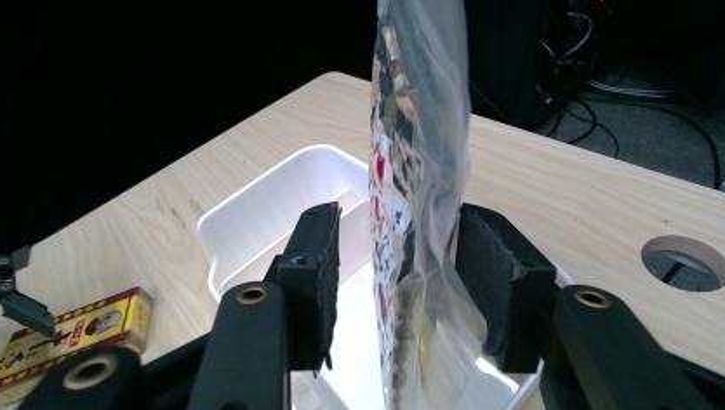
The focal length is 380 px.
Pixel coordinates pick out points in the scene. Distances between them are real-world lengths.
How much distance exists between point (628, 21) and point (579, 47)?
0.196 meters

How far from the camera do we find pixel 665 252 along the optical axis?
0.956 feet

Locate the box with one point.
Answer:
(72, 330)

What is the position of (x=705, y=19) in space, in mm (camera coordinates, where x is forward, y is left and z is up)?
(1100, -996, 539)

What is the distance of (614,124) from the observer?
1.358m

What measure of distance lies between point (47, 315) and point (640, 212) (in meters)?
0.468

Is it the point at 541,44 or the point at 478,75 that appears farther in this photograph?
the point at 478,75

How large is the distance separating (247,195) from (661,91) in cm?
163.1

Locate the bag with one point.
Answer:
[419, 171]

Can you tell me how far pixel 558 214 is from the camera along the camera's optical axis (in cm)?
32.4

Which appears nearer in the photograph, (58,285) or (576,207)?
(576,207)

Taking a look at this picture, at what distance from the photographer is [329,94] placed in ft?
1.924

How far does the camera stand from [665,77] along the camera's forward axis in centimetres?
129.6

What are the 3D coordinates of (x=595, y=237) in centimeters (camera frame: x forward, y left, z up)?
(30.0, -18.6, -2.6)

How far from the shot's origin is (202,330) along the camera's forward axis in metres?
0.325

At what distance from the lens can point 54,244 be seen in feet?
1.564

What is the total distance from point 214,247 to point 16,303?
0.143 m

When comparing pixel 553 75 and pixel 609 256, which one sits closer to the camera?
pixel 609 256

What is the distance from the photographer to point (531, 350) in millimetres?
75
